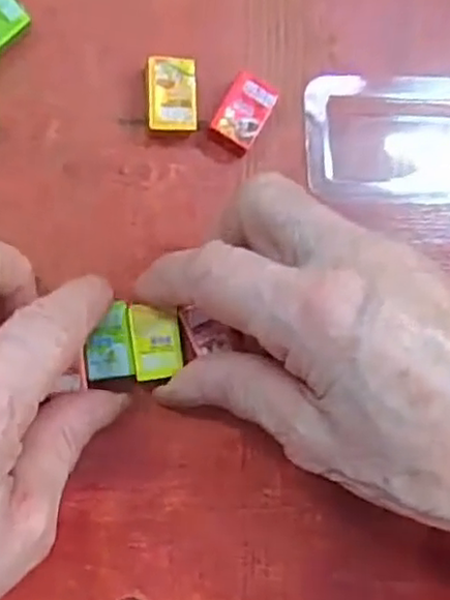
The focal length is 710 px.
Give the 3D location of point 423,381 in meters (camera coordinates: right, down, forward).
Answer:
(0.050, 0.021, 0.183)

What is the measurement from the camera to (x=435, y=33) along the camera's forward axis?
0.957ft

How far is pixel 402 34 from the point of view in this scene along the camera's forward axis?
0.288m

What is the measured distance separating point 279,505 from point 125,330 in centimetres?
8.3

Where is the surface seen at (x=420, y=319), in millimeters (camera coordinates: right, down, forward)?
(50, 5, 190)

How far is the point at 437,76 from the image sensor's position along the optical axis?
11.47 inches

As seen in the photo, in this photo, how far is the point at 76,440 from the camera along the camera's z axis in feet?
0.704

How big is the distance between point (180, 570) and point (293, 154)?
0.154m

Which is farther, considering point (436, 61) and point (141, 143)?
point (436, 61)

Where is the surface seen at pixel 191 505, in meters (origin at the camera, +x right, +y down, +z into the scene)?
(-0.011, 0.072, 0.243)

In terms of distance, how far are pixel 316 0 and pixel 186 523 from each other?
0.651 ft

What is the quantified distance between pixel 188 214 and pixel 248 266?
0.064 meters

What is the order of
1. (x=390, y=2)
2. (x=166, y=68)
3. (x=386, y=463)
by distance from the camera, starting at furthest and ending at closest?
(x=390, y=2), (x=166, y=68), (x=386, y=463)

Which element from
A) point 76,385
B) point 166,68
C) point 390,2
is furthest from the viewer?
point 390,2

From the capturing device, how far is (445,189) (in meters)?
0.287

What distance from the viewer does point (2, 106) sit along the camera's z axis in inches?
9.61

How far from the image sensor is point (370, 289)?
18.8 cm

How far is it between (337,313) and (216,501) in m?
0.096

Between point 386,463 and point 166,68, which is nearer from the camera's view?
point 386,463

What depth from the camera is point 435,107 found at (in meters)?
0.288

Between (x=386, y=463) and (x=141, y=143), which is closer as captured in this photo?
(x=386, y=463)

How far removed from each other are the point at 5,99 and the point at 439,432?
0.176 meters

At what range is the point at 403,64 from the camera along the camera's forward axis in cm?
28.8
